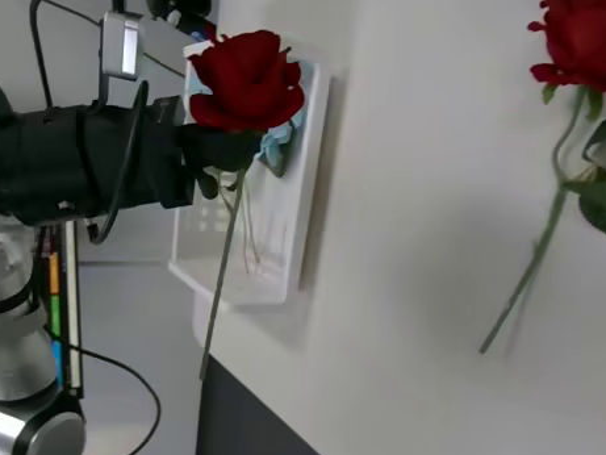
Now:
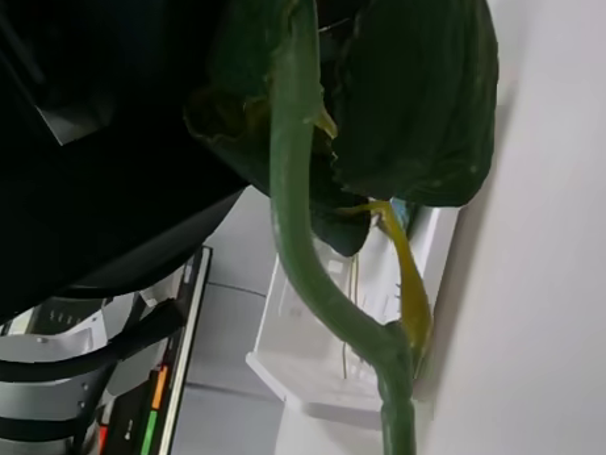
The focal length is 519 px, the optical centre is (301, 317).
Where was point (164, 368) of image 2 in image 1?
[54, 254]
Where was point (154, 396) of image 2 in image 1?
[50, 281]
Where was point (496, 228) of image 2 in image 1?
[342, 178]
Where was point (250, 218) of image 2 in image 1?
hidden
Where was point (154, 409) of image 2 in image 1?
[54, 294]
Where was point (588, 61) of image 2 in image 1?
[392, 73]
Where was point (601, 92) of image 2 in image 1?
[399, 101]
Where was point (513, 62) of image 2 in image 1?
[347, 48]
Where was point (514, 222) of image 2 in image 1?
[353, 178]
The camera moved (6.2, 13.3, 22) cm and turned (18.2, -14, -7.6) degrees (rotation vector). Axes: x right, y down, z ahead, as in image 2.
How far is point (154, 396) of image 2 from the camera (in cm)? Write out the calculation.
Same point in image 1: (50, 281)
Lens distortion: small
Without the rotation = (50, 281) rotated by (-18.2, 14, 7.6) degrees = (185, 422)
Shift in x = 185 - 154 = 31 px
Pixels from centre = 185 - 301 = -116 px
Depth = (focal length * move right - pixels from centre * move ahead) / shift = (519 * 6.2 - (-116) * 22) / 31 = (3217.8 - (-2552)) / 31 = 5769.8 / 31 = 186.1 cm
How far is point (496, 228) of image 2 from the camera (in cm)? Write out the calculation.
Same point in image 1: (342, 178)
Lens distortion: small
Without the rotation = (342, 178) rotated by (-18.2, 14, 7.6) degrees = (480, 359)
Shift in y = 359 - 228 = 131 px
Pixels from centre = 359 - 317 = 42 px
Depth = (focal length * move down - pixels from centre * move ahead) / shift = (519 * 13.3 - 42 * 22) / 131 = (6902.7 - 924) / 131 = 5978.7 / 131 = 45.6 cm
